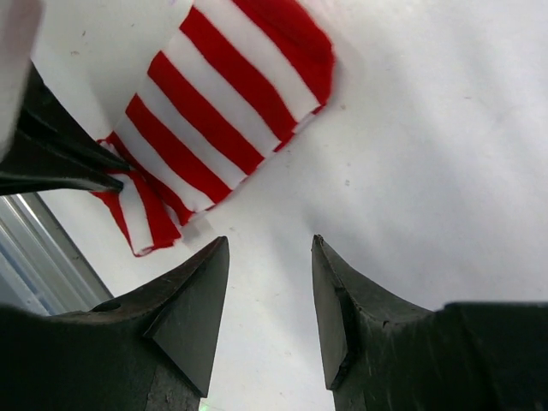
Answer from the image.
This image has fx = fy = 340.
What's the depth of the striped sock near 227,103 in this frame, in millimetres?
The camera is 185 millimetres from the striped sock near 227,103.
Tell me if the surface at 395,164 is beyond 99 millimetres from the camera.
yes
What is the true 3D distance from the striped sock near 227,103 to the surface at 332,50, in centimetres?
approx 6.2 centimetres
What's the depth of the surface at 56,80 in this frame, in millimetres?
Approximately 220 millimetres.
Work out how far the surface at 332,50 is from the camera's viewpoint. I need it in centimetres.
Close to 16.3 centimetres.
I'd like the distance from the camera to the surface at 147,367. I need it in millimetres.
Close to 64 millimetres.
